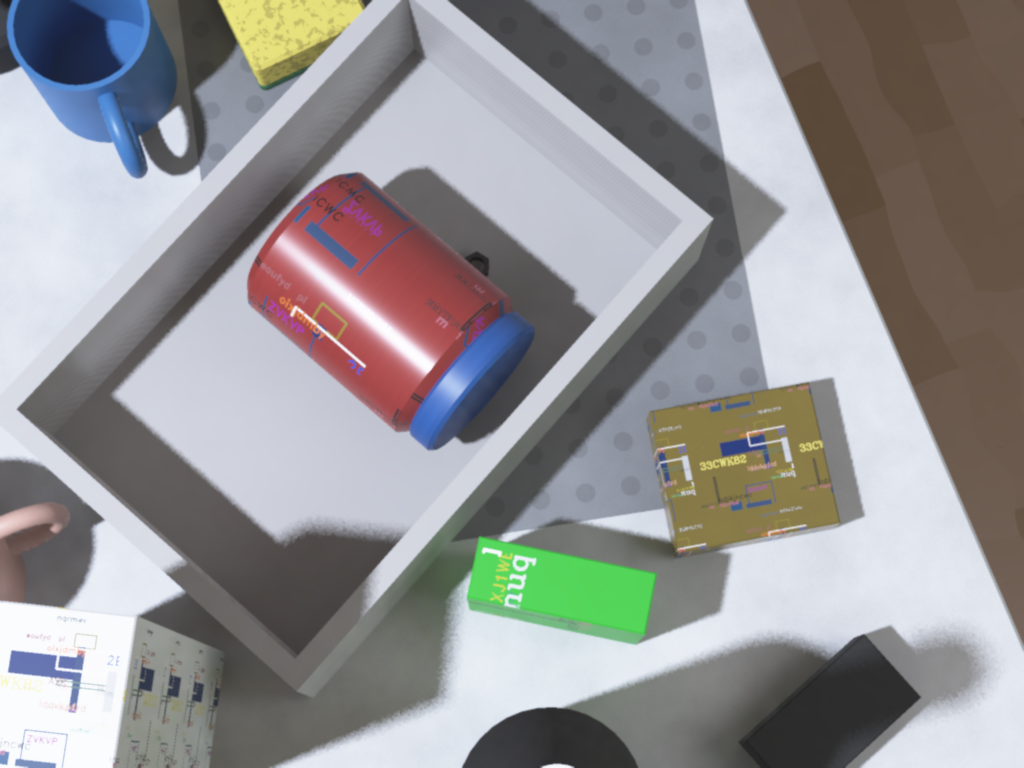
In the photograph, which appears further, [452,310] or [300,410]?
[300,410]

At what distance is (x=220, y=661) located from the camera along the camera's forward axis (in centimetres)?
92.2

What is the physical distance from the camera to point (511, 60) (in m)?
0.919

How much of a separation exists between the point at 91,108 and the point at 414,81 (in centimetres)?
17.0

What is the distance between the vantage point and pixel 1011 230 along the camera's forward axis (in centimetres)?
161.8

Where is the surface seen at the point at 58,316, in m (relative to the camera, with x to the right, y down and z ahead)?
(-0.236, -0.035, 0.970)

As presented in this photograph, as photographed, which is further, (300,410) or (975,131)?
(975,131)

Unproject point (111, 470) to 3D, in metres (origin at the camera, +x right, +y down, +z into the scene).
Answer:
(-0.204, 0.044, 0.950)

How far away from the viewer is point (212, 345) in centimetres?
96.3

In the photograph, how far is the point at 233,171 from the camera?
90.7 centimetres

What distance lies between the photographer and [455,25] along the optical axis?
922 millimetres

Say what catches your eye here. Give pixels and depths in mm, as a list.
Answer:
- mug (93, 56): 995 mm
- jar (388, 309): 878 mm

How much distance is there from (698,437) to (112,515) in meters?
0.288

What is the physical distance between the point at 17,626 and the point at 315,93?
12.87 inches

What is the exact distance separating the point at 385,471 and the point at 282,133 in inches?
7.01

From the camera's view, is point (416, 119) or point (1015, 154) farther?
point (1015, 154)

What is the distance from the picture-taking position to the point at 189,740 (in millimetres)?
859

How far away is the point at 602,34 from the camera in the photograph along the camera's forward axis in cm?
100.1
